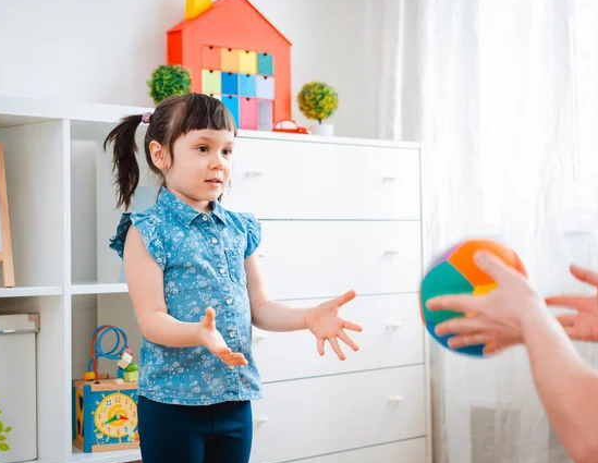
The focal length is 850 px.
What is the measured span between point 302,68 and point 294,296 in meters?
1.03

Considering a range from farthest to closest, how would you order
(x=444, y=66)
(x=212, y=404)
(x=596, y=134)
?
(x=444, y=66)
(x=596, y=134)
(x=212, y=404)

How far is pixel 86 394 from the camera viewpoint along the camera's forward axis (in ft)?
7.09

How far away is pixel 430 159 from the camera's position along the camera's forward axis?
9.30 feet

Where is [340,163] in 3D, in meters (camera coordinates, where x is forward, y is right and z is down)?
(2.56, 0.12, -0.20)

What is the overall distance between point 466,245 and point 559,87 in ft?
4.18

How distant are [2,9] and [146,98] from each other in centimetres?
50

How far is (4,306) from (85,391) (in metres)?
0.35

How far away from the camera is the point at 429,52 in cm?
285

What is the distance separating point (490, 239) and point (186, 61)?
147 centimetres

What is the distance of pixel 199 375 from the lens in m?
1.62

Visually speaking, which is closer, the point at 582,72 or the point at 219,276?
the point at 219,276

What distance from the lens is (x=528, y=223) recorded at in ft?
8.32

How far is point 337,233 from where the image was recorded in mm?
2541

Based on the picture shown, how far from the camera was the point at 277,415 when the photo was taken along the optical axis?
2380 mm

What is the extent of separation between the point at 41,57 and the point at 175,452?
139 cm

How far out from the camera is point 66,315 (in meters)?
2.07

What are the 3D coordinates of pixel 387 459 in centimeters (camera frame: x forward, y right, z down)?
(263, 27, 70)

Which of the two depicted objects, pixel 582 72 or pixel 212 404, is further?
pixel 582 72

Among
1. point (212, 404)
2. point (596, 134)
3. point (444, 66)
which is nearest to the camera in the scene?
point (212, 404)

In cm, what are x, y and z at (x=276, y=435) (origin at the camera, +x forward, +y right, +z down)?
(238, -6, 57)

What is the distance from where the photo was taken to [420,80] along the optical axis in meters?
2.87

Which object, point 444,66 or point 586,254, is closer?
point 586,254
